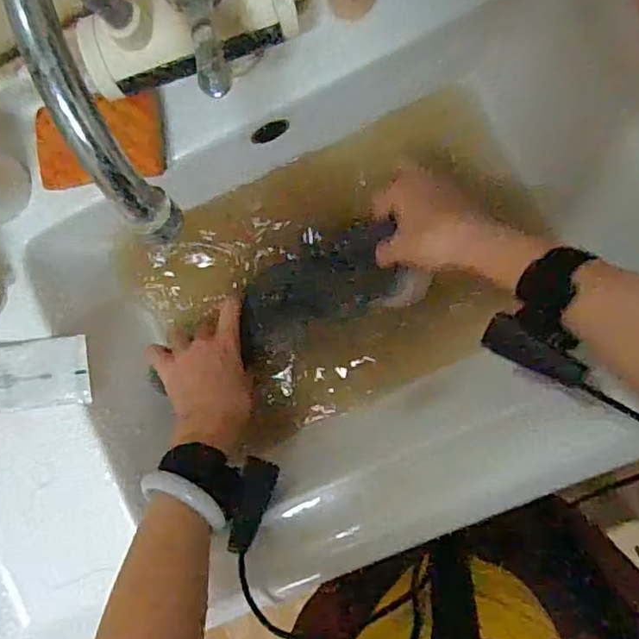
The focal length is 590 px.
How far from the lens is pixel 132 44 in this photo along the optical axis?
0.367m

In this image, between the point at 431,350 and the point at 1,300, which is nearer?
the point at 1,300

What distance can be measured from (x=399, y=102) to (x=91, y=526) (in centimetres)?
45.9

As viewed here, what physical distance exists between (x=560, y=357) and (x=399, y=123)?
0.831 ft

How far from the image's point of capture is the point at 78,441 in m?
0.487

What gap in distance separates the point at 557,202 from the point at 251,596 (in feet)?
1.333

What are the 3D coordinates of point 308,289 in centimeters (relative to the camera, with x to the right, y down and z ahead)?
(-1.3, -3.1, 58.5)

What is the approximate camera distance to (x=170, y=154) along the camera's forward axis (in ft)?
1.533

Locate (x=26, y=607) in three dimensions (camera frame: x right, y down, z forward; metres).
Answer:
(-0.249, 0.244, 0.484)

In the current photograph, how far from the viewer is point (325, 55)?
0.470m

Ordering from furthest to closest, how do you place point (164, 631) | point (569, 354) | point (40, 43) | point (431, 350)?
point (431, 350)
point (569, 354)
point (164, 631)
point (40, 43)

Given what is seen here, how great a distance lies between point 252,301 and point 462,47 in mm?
294

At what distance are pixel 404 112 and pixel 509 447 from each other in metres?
0.301

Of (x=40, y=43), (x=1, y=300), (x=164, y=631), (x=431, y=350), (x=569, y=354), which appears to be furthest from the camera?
(x=431, y=350)

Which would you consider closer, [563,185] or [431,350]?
[563,185]

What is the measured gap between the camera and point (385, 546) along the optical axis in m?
0.471

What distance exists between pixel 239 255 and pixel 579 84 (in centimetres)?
32.1

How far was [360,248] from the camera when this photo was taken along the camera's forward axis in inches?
22.64

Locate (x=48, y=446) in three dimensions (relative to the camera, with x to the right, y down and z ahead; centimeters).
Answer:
(-23.3, 10.9, 48.7)

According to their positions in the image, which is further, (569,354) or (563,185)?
(563,185)

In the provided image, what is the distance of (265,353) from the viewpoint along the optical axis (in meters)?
0.586

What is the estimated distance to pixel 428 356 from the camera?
0.565m

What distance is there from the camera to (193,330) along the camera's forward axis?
55.3 centimetres
